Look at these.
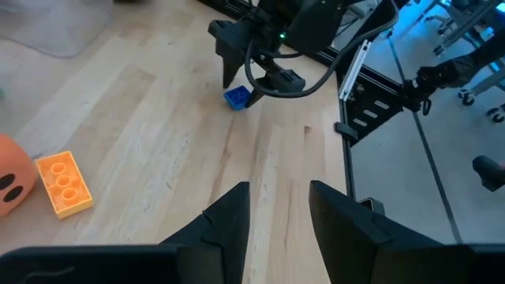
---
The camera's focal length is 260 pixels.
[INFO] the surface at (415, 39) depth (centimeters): 399.6
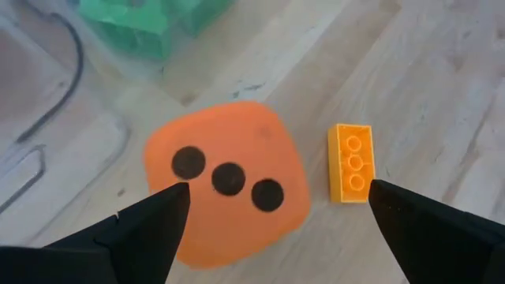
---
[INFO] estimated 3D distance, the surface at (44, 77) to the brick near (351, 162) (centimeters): 25.8
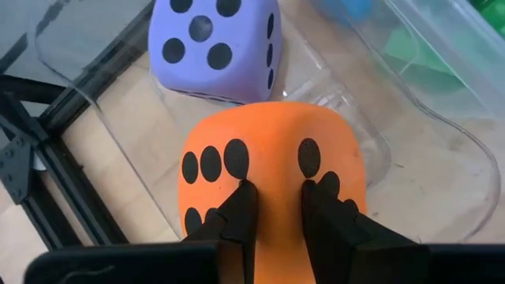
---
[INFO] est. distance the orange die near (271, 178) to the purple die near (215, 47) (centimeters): 11.1
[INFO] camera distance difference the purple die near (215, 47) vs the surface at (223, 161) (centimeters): 6.1
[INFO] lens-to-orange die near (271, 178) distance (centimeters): 8.8
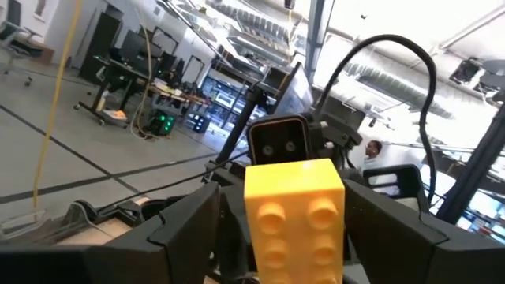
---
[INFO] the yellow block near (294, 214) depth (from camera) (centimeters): 9.0
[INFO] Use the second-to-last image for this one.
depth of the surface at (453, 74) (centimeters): 17.2
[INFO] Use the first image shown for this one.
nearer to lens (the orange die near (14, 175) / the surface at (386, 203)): orange die near (14, 175)
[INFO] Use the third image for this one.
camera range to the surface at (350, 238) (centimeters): 6.0
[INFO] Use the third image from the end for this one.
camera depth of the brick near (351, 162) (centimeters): 21.1
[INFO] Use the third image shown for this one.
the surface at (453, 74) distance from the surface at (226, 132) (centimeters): 16.8
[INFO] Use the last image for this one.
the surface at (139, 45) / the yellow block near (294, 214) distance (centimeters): 490.7
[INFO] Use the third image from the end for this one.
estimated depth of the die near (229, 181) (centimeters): 12.8
